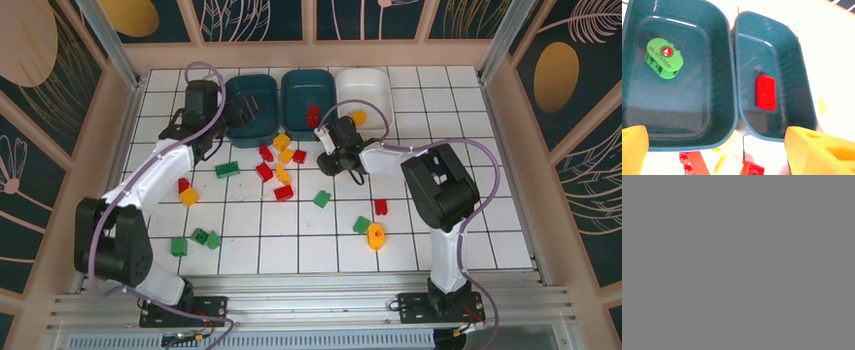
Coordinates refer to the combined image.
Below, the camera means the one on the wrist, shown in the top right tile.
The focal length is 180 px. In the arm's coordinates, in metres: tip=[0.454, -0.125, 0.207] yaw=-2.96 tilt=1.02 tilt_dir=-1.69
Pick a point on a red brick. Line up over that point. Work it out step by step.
Red brick: at (765, 91)
Where the gripper would land: (663, 150)
Offset right in the image ≈ 0.190 m
Offset up in the image ≈ 0.114 m
Image right, in the arm's axes = (cos(yaw), sin(yaw)) = (cos(-2.96), sin(-2.96)) = (-0.984, -0.181)
Image up, in the arm's axes = (-sin(yaw), cos(yaw)) = (0.181, -0.984)
Move = offset right * image right + offset up * image up = 0.190 * (-0.984, -0.181) + 0.114 * (0.181, -0.984) = (-0.166, -0.147) m
Target = tip + move = (0.454, -0.125) + (-0.166, -0.147) = (0.288, -0.272) m
Length of the move = sqrt((-0.166)^2 + (-0.147)^2) = 0.222 m
Lined up before the move (within 0.02 m)? 0.222 >= 0.02, so no
